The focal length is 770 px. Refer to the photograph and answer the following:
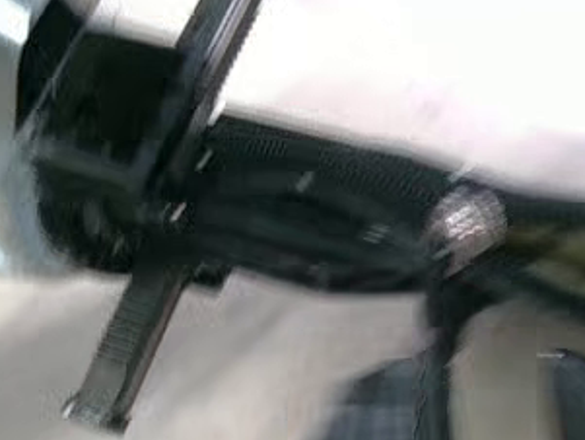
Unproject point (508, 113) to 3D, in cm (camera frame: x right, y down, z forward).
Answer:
(7.9, -3.9, 27.7)

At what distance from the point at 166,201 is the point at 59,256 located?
0.112 ft

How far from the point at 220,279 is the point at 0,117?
7.4 centimetres

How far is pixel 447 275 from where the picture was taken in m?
0.11

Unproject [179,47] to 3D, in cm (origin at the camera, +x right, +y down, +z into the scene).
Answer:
(-2.2, -3.4, 16.4)

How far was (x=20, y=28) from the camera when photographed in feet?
0.42

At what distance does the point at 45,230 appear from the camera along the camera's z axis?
0.17 metres

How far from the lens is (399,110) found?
0.30 metres

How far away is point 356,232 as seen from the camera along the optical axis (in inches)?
5.21

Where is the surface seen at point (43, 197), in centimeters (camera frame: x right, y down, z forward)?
(-5.0, -0.4, 16.8)

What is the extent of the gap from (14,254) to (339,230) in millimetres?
74

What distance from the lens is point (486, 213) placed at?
0.370ft

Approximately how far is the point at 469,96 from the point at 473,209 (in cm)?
18.7

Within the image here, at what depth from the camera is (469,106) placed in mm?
287

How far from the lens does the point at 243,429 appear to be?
21.5 centimetres

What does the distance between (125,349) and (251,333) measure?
6.3cm

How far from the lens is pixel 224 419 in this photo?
22.1cm
